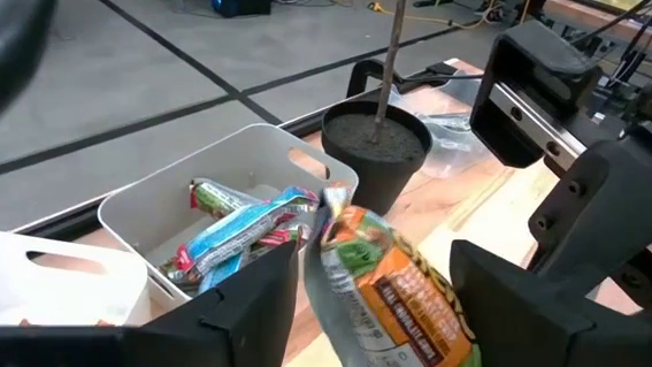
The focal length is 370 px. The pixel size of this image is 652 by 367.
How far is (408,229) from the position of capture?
17.08 inches

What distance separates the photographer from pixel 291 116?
2177 mm

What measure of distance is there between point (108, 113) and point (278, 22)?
1860 mm

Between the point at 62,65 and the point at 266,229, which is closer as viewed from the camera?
the point at 266,229

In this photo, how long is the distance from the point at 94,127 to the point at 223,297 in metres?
2.121

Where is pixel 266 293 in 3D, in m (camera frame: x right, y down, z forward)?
(-0.012, 0.023, 0.076)

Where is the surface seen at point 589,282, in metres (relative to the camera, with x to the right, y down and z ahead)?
(0.073, 0.027, 0.098)

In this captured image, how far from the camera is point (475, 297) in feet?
0.286

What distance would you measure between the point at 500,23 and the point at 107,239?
519.5cm

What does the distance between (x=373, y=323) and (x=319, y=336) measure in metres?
0.258

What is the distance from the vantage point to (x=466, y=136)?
1.763 ft

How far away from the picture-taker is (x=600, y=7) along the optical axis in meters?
1.783

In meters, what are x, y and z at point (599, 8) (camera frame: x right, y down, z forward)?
(1.350, -0.863, 1.784)

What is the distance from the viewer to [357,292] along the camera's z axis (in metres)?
0.086

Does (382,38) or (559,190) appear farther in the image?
(382,38)

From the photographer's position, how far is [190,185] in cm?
36.9

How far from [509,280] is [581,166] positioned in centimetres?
6.1

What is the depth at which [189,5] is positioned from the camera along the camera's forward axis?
333.6 centimetres

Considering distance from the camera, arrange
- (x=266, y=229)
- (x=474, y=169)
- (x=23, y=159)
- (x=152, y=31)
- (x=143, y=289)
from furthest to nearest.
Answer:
(x=152, y=31) → (x=23, y=159) → (x=474, y=169) → (x=266, y=229) → (x=143, y=289)

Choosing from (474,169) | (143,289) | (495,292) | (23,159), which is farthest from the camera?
(23,159)

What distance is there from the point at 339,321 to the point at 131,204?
0.284 meters

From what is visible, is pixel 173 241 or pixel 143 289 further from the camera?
pixel 173 241

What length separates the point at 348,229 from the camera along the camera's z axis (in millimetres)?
94
